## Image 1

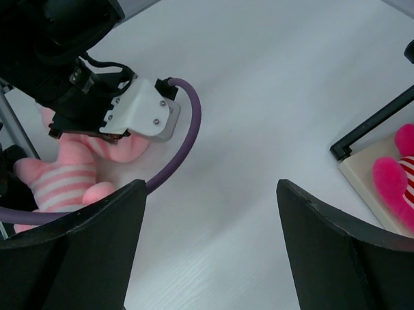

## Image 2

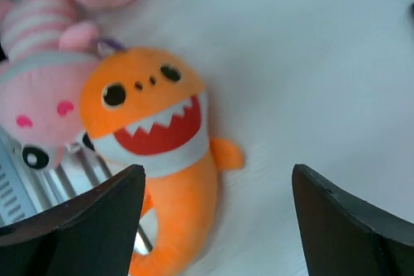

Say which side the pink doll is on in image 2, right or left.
Left.
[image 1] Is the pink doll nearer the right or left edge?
Right.
